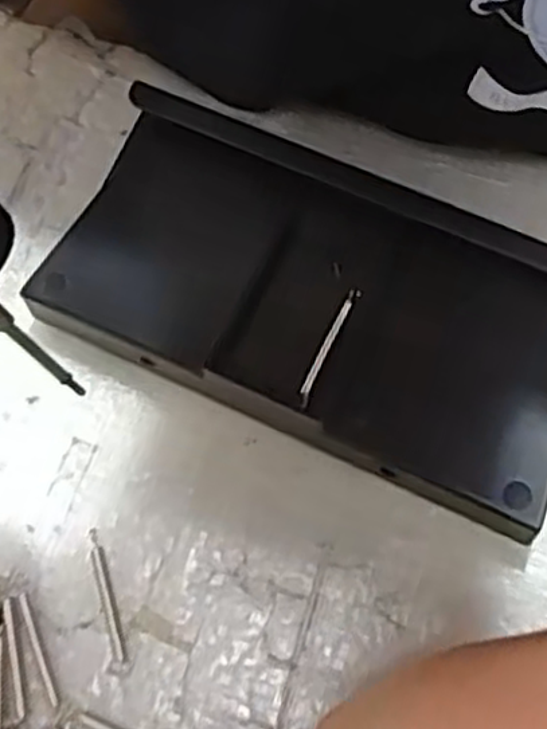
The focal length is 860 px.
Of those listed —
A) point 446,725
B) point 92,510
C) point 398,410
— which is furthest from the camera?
point 92,510

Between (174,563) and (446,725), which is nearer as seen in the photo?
(446,725)

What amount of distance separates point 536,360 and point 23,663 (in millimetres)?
164

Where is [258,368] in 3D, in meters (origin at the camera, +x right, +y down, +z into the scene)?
(-0.003, 0.000, 0.256)

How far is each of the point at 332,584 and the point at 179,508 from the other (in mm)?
51

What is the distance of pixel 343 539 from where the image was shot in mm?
262

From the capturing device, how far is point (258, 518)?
10.59 inches

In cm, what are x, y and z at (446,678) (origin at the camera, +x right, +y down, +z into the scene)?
(3.6, 6.1, 18.2)

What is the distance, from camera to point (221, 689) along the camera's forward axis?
0.851 ft

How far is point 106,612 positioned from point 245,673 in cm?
4.3

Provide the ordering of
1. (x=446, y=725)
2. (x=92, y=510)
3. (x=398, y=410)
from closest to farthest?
(x=446, y=725) < (x=398, y=410) < (x=92, y=510)

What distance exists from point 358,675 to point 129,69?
0.217 m

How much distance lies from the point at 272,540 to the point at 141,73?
0.564 ft

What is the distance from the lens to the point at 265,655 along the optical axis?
0.852 ft

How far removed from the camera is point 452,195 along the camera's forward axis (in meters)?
0.282

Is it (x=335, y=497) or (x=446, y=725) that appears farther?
(x=335, y=497)

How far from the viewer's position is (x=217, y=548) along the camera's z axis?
0.269 metres

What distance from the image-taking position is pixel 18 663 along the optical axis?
268mm

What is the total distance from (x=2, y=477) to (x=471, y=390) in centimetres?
14.3

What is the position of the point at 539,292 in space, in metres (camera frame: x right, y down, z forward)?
(0.080, -0.021, 0.250)

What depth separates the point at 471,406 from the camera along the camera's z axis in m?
0.247

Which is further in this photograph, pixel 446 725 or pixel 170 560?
pixel 170 560

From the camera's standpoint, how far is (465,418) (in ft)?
0.810
